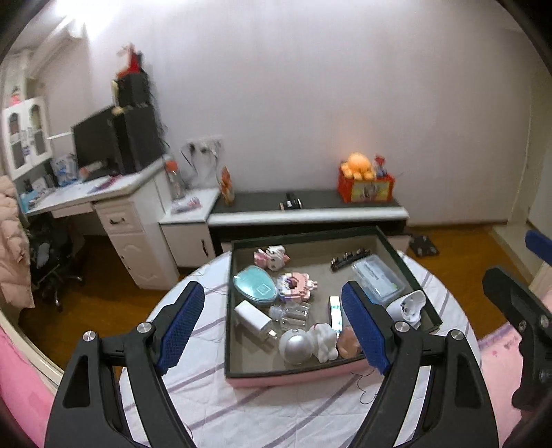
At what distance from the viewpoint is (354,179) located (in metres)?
1.142

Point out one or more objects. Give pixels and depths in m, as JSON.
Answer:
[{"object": "low dark-topped bench", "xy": [310, 206], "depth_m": 1.209}, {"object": "striped white cloth", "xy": [241, 406], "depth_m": 0.187}, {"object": "teal case", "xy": [255, 286], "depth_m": 0.311}, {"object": "silver ball", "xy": [296, 346], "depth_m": 0.219}, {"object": "monitor", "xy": [100, 145], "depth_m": 1.023}, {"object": "white charger", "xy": [251, 318], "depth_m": 0.258}]

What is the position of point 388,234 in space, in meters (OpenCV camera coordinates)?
(0.705, 0.044, 1.142)

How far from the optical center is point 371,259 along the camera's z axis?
0.341m

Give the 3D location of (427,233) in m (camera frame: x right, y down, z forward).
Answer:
(1.415, 0.060, 1.548)

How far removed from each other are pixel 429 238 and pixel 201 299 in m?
2.001

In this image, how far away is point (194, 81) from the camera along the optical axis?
101.4 cm

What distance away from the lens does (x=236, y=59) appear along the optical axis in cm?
94.8

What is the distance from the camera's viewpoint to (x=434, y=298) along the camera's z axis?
0.280 meters

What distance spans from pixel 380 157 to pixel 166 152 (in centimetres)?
144.0

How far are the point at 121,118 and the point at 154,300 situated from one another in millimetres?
1104

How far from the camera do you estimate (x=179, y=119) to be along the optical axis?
1.144 meters

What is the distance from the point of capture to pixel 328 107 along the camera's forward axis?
1.117 metres

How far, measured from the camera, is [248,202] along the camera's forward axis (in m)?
1.296

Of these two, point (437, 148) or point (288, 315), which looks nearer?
point (288, 315)

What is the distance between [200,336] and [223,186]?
1049 mm

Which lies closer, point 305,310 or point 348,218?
point 305,310

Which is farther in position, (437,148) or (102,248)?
(102,248)
